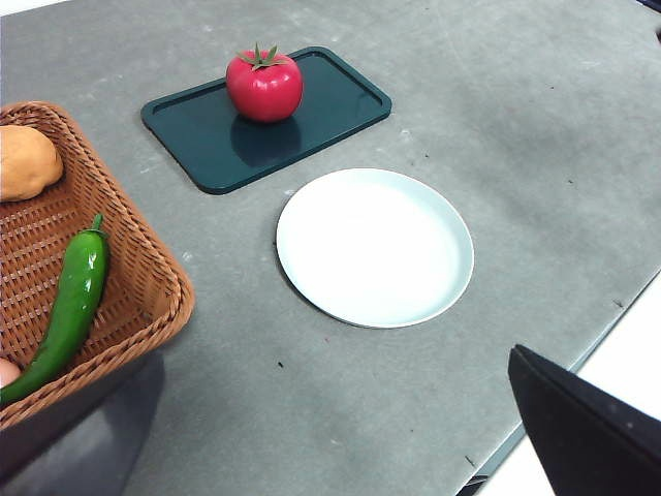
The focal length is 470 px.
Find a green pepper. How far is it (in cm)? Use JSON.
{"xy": [72, 300], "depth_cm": 35.2}
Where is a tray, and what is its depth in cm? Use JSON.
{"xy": [208, 145], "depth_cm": 51.4}
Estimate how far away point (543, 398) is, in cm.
10.3
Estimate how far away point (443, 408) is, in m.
0.370
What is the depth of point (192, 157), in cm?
50.2
